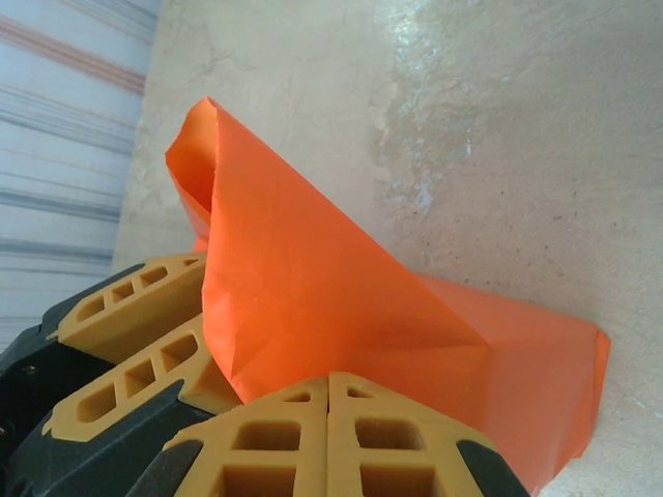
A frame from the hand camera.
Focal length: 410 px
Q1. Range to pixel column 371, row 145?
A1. 32.0 cm

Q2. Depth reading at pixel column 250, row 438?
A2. 7.2 cm

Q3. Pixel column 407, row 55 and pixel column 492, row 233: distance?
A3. 15.4 cm

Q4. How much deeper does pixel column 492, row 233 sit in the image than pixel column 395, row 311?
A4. 15.8 cm

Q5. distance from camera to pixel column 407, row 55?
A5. 30.8 cm

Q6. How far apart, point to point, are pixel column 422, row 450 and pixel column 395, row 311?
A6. 3.3 cm

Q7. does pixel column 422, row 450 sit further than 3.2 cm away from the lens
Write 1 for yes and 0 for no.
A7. 1

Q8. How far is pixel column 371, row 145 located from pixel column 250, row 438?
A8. 27.7 cm

